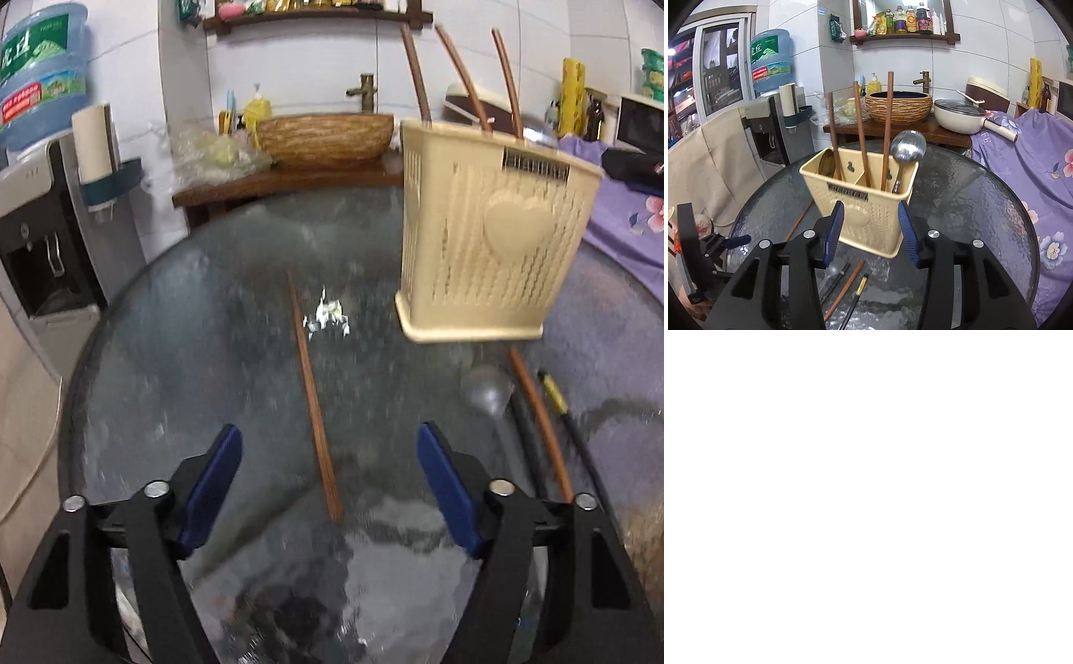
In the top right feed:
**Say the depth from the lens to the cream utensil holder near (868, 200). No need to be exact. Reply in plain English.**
6 inches from the camera.

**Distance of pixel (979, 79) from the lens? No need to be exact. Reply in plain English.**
About 25 inches.

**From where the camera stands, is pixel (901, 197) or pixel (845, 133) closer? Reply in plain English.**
Pixel (901, 197) is closer.

